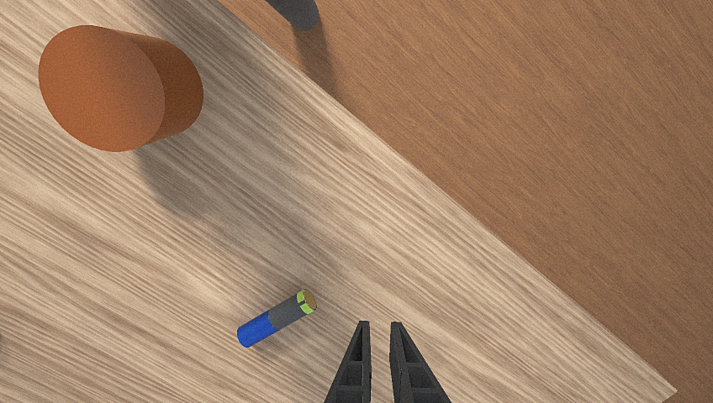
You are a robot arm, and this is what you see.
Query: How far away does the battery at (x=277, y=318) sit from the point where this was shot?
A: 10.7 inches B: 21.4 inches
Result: A: 10.7 inches
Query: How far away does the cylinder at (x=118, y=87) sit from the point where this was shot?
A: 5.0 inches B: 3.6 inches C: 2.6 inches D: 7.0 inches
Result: D: 7.0 inches
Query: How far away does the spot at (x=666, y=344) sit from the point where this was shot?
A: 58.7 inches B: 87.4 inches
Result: A: 58.7 inches
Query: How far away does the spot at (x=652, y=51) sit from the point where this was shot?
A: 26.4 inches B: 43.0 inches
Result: B: 43.0 inches
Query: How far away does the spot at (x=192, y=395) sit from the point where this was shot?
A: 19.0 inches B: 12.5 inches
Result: B: 12.5 inches
